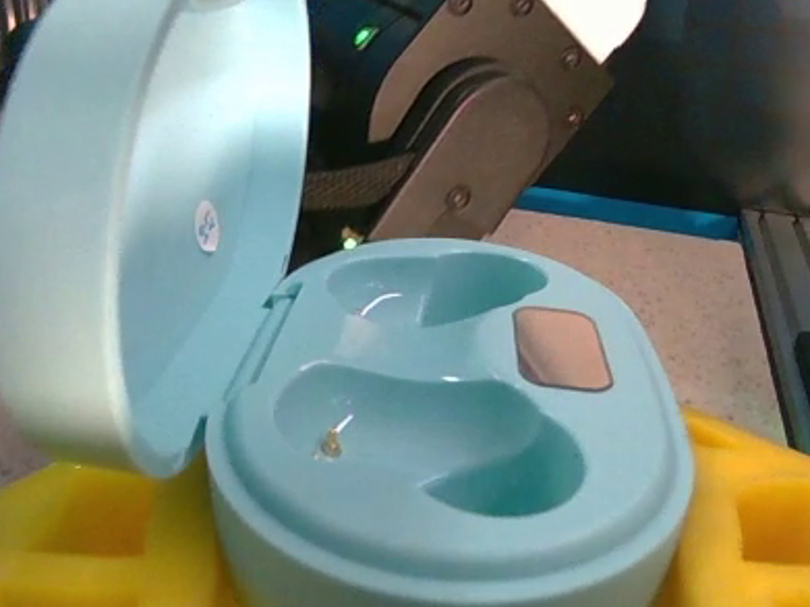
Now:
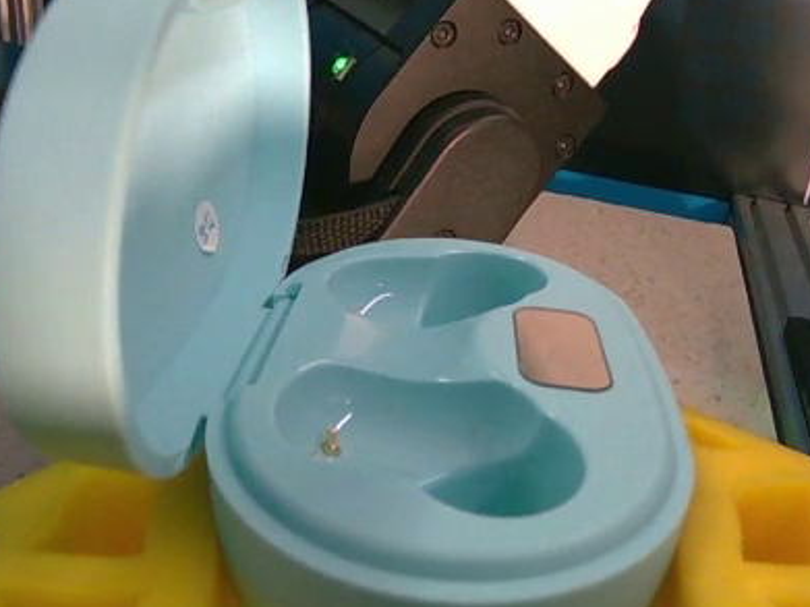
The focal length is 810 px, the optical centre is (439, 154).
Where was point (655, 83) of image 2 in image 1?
[657, 103]
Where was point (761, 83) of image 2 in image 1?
[762, 98]
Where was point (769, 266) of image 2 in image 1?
[779, 280]
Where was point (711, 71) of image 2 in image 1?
[712, 88]
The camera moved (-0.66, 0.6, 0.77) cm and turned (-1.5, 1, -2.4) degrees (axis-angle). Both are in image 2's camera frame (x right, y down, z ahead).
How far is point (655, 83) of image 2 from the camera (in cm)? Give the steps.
In image 1: (657, 103)
Lens distortion: small
With the camera's turn undone = (657, 103) rotated by (1.5, -1, 2.4) degrees = (645, 91)
Shift in x = 645 - 655 = -10 px
Pixels from centre = 645 - 439 = 206 px
Depth = (focal length * move right - pixels from centre * move ahead) / shift = (810 * (-0.66) - 206 * 0.77) / (-10) = (-534.6 - 158.62) / (-10) = -693.22 / (-10) = 69.3 cm
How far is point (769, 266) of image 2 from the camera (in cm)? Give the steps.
In image 1: (779, 280)
Lens distortion: small
With the camera's turn undone = (779, 280) rotated by (1.5, -1, 2.4) degrees = (756, 271)
Shift in x = 756 - 769 = -13 px
Pixels from centre = 756 - 439 = 317 px
Depth = (focal length * move right - pixels from centre * move ahead) / shift = (810 * (-0.66) - 317 * 0.77) / (-13) = (-534.6 - 244.09) / (-13) = -778.69 / (-13) = 59.9 cm
